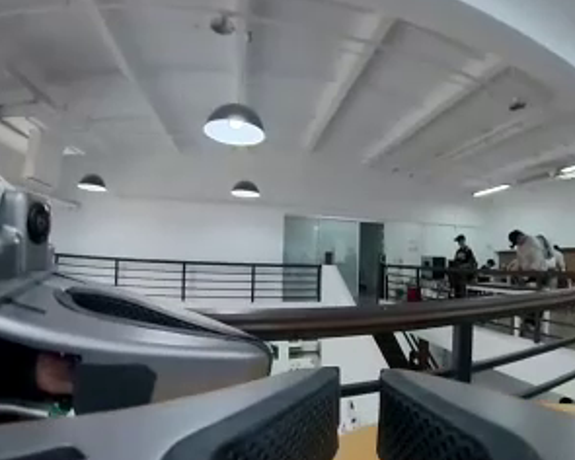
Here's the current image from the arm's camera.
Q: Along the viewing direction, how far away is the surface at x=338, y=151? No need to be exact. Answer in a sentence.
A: By my estimate, the surface at x=338, y=151 is 5.7 m from the camera.
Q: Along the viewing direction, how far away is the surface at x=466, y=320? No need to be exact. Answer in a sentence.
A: By my estimate, the surface at x=466, y=320 is 0.8 m from the camera.
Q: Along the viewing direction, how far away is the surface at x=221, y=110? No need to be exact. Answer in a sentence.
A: By my estimate, the surface at x=221, y=110 is 2.3 m from the camera.
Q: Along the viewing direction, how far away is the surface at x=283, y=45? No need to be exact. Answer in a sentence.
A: By my estimate, the surface at x=283, y=45 is 3.2 m from the camera.
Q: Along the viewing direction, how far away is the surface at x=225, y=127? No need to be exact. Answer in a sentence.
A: By my estimate, the surface at x=225, y=127 is 2.4 m from the camera.
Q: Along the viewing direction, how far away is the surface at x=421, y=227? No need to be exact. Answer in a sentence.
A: By my estimate, the surface at x=421, y=227 is 5.8 m from the camera.
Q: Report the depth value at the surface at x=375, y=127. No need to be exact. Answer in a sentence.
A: Relative to the camera, the surface at x=375, y=127 sits at a depth of 4.7 m.
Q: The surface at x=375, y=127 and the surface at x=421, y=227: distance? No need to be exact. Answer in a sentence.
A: The segment joining the surface at x=375, y=127 and the surface at x=421, y=227 has a length of 2.4 m.
